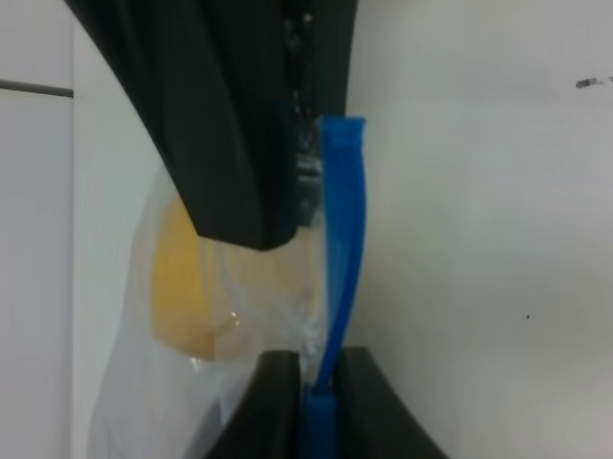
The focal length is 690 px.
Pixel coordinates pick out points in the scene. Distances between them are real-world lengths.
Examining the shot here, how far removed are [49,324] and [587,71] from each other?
0.39 m

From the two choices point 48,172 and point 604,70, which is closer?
point 604,70

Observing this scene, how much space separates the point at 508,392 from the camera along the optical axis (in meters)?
0.20

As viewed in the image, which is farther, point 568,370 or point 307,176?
point 568,370

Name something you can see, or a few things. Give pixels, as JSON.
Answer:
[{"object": "blue zip strip", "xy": [339, 240]}, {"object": "pear", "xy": [183, 285]}]

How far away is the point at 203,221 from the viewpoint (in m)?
0.12

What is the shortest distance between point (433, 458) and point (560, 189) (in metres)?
0.12

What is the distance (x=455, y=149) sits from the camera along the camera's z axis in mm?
213

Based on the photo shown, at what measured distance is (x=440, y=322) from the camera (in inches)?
8.56

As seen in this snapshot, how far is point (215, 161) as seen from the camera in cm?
10.7

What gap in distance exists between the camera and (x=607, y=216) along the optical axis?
0.18m

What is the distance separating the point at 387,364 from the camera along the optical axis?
232mm

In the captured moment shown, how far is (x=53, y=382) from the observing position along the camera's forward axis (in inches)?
18.59

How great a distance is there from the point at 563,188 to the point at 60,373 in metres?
0.39

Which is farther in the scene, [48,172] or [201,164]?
[48,172]

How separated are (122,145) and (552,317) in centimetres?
27.8

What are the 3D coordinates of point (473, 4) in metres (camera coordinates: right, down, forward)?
(0.050, -0.067, 0.208)

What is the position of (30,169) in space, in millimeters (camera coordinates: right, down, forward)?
(-180, -39, 455)
